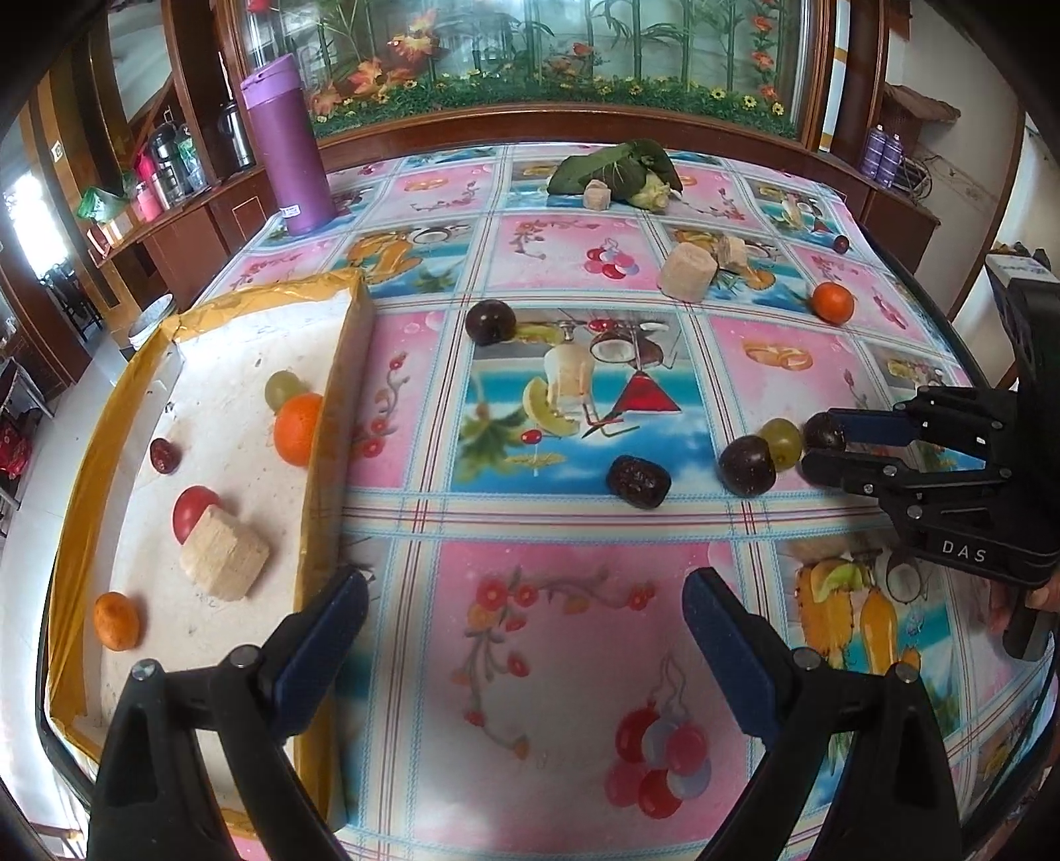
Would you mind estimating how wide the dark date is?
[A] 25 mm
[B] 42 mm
A
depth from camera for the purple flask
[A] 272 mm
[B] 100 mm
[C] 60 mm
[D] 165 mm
A
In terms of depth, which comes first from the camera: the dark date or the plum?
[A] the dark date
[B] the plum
A
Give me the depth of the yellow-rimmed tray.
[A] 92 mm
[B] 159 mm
B
